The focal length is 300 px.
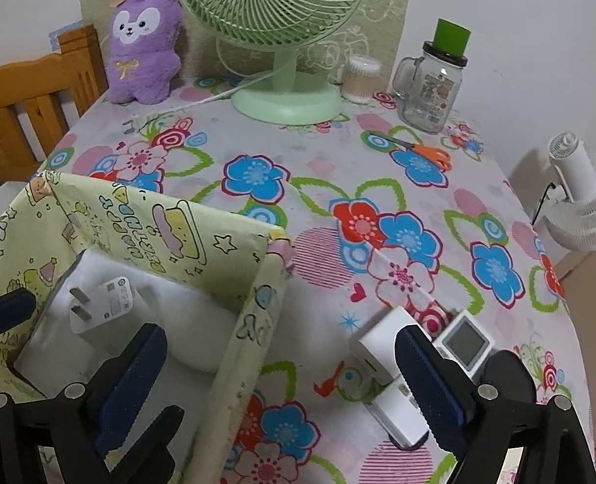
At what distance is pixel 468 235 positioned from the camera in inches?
11.95

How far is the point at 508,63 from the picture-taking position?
43.1 centimetres

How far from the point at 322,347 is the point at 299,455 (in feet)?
0.267

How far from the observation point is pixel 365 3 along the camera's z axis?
0.384 meters

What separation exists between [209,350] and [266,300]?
8.6 cm

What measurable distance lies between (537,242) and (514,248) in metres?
0.065

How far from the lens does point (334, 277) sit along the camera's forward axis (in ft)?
0.826

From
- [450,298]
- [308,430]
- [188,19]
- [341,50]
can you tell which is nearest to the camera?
[308,430]

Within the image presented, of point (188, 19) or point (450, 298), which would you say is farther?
point (188, 19)

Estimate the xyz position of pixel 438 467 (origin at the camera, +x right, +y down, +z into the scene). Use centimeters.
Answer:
(10.7, 16.5, 15.9)

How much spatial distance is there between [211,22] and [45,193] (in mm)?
262

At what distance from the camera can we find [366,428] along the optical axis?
178 millimetres

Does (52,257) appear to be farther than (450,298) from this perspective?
No

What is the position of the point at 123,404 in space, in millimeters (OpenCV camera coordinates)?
(-50, 48, 68)

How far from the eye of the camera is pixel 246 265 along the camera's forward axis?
0.572 ft

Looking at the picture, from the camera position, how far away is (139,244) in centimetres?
18.7

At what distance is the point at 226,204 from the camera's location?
289 millimetres

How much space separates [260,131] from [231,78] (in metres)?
0.195

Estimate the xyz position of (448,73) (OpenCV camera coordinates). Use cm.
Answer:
(22.3, -24.5, 35.3)

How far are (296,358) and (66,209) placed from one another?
0.210 meters

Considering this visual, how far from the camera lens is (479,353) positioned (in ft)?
0.648

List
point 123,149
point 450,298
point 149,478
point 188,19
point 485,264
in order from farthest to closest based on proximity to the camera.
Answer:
point 188,19 > point 123,149 > point 485,264 > point 450,298 > point 149,478
